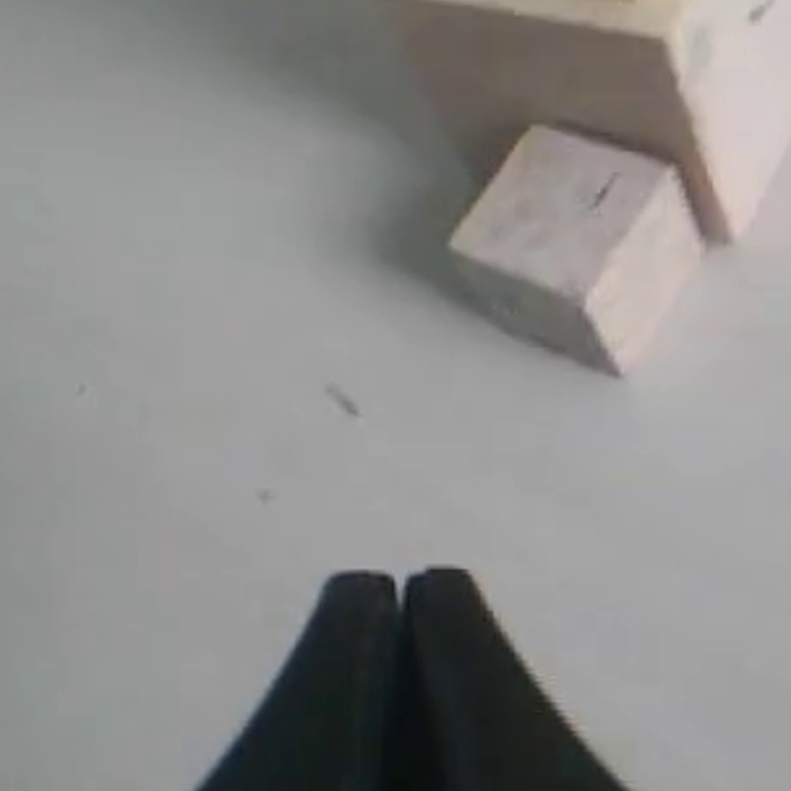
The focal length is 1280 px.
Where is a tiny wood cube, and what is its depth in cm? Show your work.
Location: (578, 249)
Endpoints: (488, 187), (671, 298)
Apparent span = sqrt((671 - 488)^2 + (298 - 187)^2) = 214 px
Real span: about 5.1 cm
Depth = focal length * real span / apparent span = 1280 * 5.1 / 214 = 30.5 cm
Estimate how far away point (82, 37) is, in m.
0.470
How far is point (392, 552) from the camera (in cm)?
31.1
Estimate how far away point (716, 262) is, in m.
0.317
